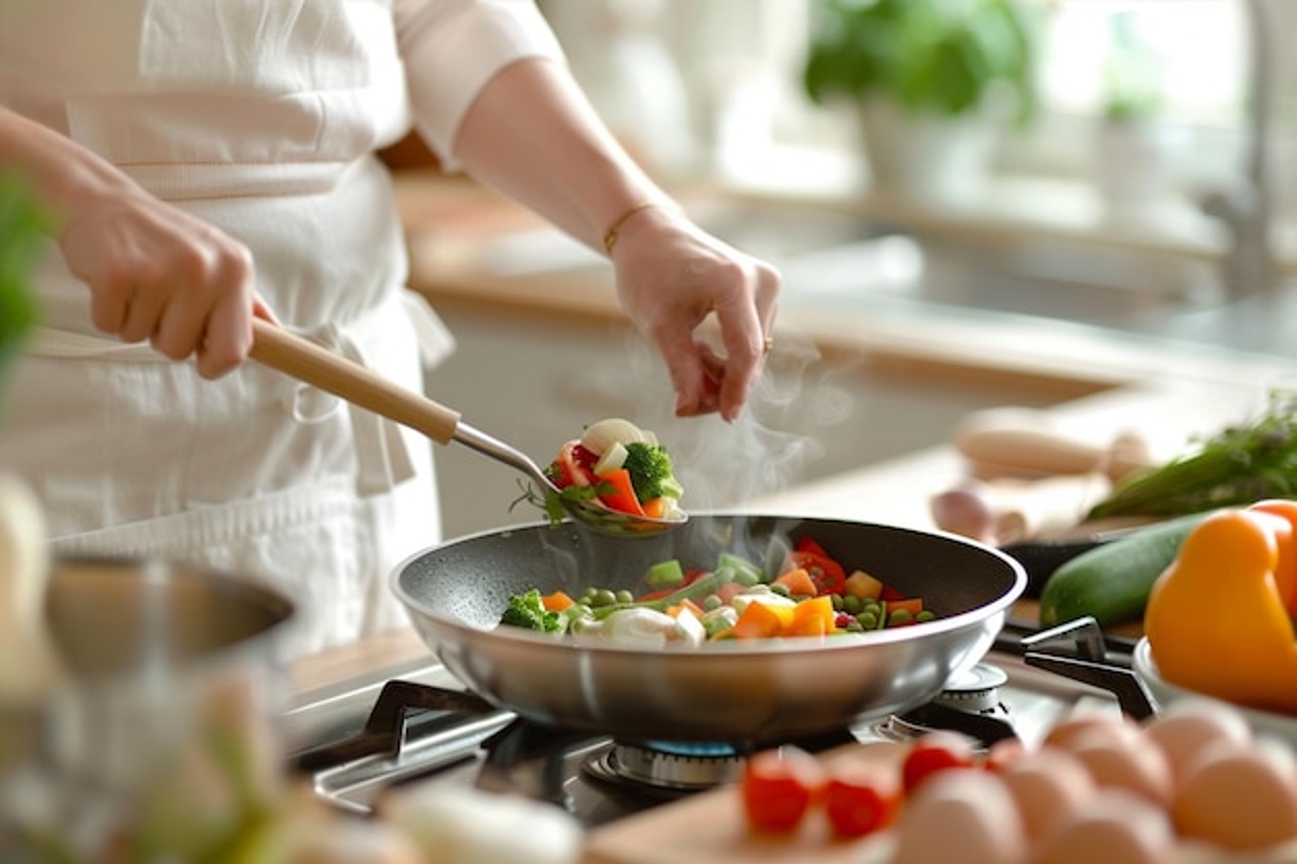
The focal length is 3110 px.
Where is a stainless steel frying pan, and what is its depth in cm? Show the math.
Position in the image: (709, 670)
Opposite edges: (417, 626), (995, 632)
Size in the image = sqrt((995 - 417)^2 + (632 - 626)^2) = 578 px
Physical size: about 23.3 cm
Distance = focal length * physical size / size in the image = 3110 * 23.3 / 578 = 125.4 cm
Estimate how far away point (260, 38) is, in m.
1.603
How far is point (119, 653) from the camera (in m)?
1.020
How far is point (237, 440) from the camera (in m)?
1.668
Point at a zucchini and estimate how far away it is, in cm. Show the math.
Position in the image: (1113, 574)
Opposite edges: (1041, 620), (1204, 516)
Size in the image = sqrt((1204 - 1041)^2 + (620 - 516)^2) = 193 px
Physical size: about 9.6 cm
Distance = focal length * physical size / size in the image = 3110 * 9.6 / 193 = 154.7 cm
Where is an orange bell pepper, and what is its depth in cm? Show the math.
Position in the image: (1285, 552)
Opposite edges: (1277, 498), (1291, 616)
Size in the image = sqrt((1291 - 1277)^2 + (616 - 498)^2) = 119 px
Physical size: about 5.1 cm
Distance = focal length * physical size / size in the image = 3110 * 5.1 / 119 = 133.3 cm
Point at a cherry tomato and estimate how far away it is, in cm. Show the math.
Position in the image: (780, 788)
Opposite edges: (757, 829), (802, 751)
Size in the image = sqrt((802 - 757)^2 + (829 - 751)^2) = 90 px
Physical size: about 3.4 cm
Distance = focal length * physical size / size in the image = 3110 * 3.4 / 90 = 117.5 cm
